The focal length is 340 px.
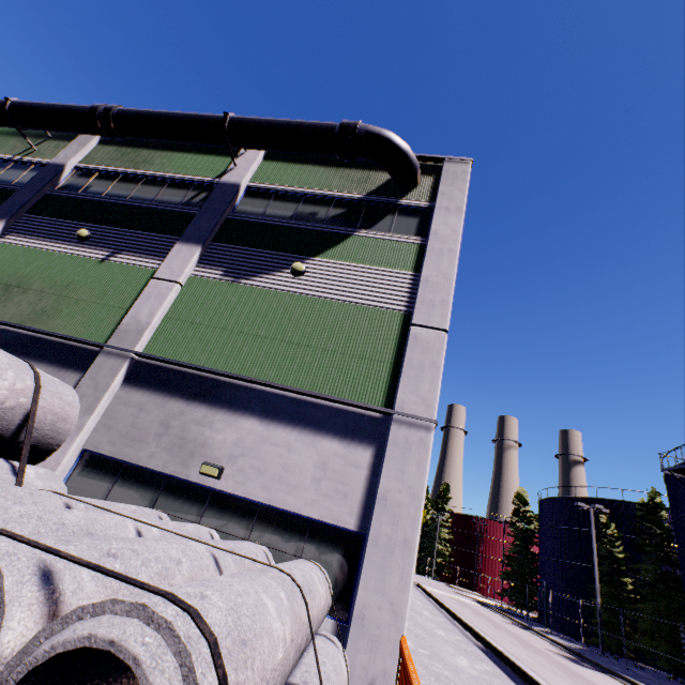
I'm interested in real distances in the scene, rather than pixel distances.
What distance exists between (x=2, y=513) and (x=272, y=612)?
93.2 inches

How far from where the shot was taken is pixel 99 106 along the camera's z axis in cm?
1316

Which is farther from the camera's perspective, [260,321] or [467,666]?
[467,666]

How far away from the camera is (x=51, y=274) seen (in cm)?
1129

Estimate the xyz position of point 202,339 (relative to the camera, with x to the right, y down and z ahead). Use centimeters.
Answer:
(-389, -7, 955)

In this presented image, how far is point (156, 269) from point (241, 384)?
17.6 ft

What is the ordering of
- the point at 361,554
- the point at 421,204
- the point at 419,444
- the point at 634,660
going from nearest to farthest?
the point at 361,554 < the point at 419,444 < the point at 421,204 < the point at 634,660

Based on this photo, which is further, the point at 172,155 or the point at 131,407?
the point at 172,155

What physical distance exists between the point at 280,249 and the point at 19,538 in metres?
10.0

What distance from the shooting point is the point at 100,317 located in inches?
402

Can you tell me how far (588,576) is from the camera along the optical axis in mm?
32094

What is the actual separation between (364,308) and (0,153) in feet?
61.3

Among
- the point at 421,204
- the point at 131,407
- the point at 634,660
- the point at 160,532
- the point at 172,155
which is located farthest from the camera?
the point at 634,660

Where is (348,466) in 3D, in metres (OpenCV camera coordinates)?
(0.13, 2.73, 7.57)

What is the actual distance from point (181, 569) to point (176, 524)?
2.49 m

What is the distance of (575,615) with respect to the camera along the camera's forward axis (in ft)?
104

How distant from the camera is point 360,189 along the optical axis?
12.4m

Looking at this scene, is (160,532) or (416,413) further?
(416,413)

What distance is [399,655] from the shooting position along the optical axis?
218 inches

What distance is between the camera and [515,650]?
16.8 meters

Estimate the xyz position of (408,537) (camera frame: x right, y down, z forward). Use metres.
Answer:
(1.27, 3.77, 6.62)

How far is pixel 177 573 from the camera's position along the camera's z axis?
3223mm

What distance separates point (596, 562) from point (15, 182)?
4368 centimetres
